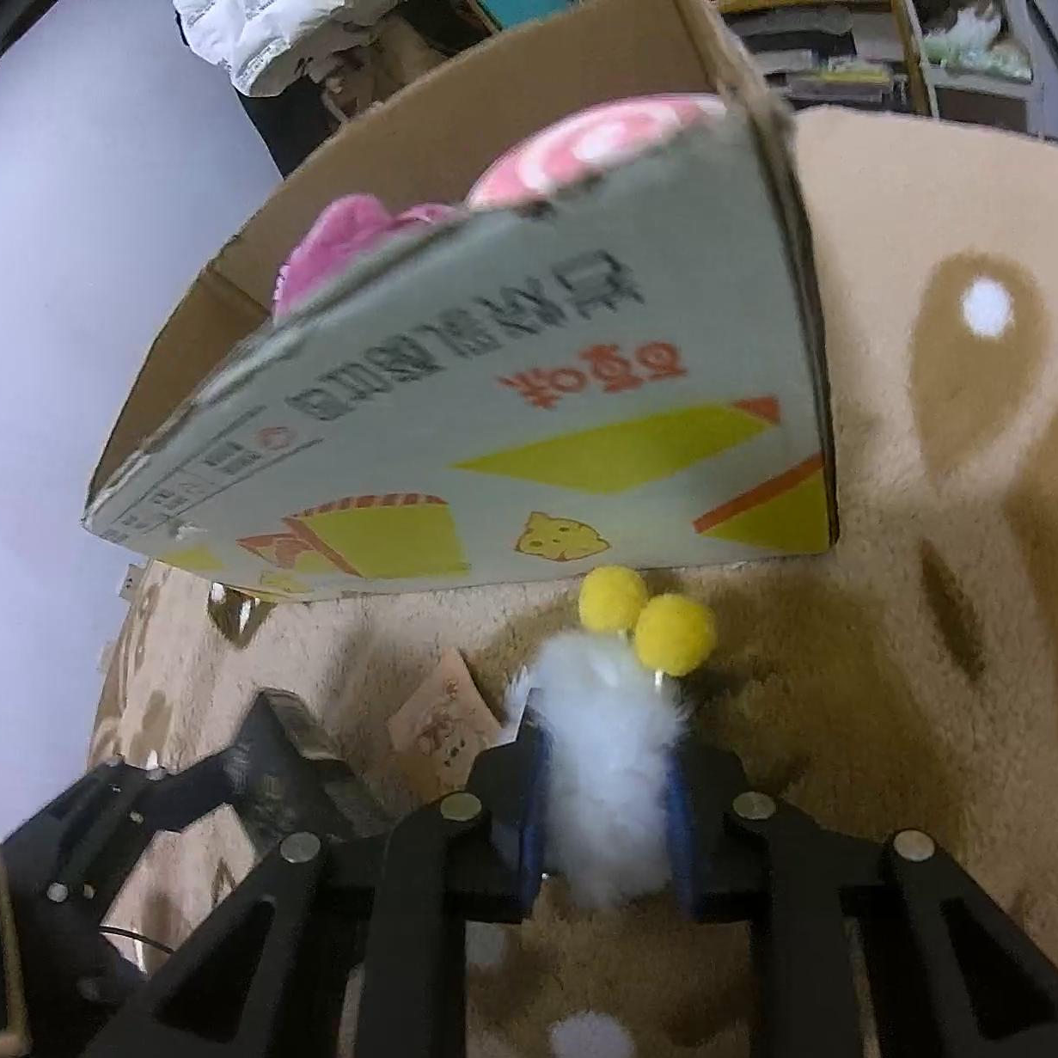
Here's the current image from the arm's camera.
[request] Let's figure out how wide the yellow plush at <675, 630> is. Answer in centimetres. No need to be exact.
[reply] approx. 2 cm
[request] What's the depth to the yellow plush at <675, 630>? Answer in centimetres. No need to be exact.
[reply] approx. 11 cm
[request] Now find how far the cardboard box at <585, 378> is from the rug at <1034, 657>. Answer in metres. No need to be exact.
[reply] approx. 0.11 m
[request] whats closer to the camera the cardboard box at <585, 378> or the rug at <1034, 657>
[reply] the cardboard box
